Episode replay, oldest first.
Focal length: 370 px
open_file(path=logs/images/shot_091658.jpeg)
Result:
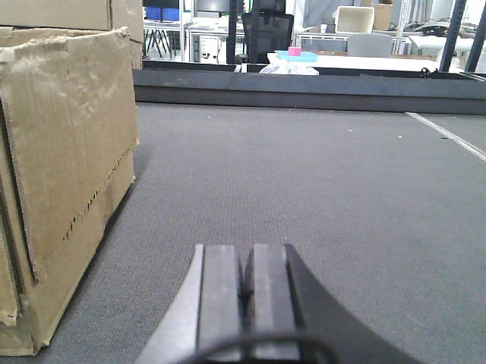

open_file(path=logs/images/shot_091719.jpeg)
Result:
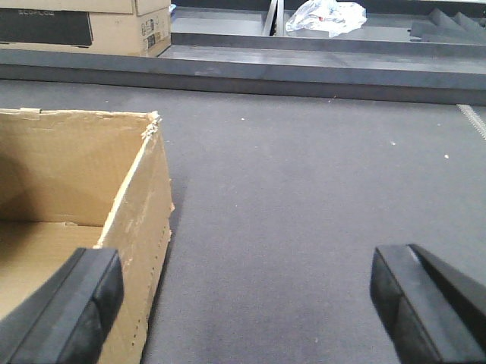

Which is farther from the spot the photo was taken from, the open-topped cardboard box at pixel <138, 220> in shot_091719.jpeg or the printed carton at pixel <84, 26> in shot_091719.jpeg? printed carton
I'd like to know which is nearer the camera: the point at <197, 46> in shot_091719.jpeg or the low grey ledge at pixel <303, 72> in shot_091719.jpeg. low grey ledge at pixel <303, 72> in shot_091719.jpeg
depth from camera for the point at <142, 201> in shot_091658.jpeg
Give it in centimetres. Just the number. 48.1
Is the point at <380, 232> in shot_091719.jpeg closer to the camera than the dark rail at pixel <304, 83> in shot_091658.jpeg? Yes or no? Yes
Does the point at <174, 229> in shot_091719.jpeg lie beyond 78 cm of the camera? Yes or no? No
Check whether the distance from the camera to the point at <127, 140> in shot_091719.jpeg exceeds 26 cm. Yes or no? Yes
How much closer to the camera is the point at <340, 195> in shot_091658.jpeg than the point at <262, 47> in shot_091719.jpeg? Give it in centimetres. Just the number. 71.4
